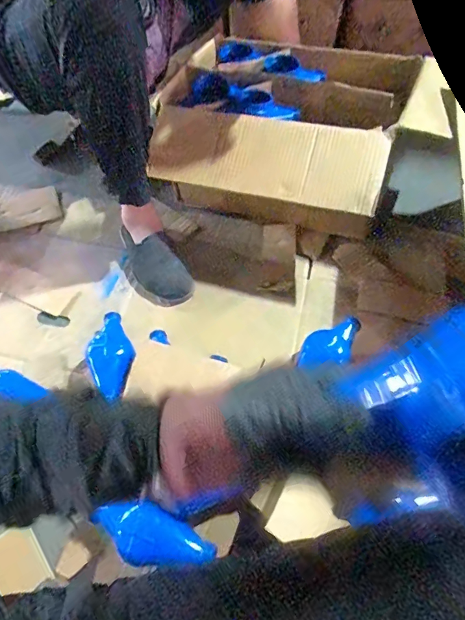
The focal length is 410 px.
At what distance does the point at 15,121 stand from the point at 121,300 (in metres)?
0.78

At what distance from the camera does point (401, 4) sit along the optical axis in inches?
40.70

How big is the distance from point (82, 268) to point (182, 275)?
0.798 feet

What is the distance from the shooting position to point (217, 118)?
0.79 m

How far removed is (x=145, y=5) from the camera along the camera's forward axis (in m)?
0.80

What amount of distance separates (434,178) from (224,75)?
549mm

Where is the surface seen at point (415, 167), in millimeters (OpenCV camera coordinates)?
(447, -349, 1004)

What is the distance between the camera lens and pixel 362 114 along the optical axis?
2.729ft

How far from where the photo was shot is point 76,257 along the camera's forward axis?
0.96 meters

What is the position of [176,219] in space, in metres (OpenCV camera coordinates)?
(-0.137, -0.221, 1.002)

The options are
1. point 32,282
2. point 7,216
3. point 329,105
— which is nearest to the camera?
point 329,105

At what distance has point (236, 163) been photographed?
77.3 centimetres

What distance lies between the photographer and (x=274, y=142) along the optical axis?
2.478 feet

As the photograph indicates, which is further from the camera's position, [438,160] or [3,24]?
[438,160]

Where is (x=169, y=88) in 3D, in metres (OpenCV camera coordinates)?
(-0.137, -0.478, 0.887)

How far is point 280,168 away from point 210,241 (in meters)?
0.29

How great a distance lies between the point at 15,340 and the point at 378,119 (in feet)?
2.86

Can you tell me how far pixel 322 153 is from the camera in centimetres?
73.4

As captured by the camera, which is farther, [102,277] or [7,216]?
[7,216]

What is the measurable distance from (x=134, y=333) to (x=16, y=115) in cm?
88.5

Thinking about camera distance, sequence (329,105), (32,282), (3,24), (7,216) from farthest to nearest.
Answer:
(7,216), (32,282), (329,105), (3,24)

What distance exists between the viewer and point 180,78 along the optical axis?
88.7 cm
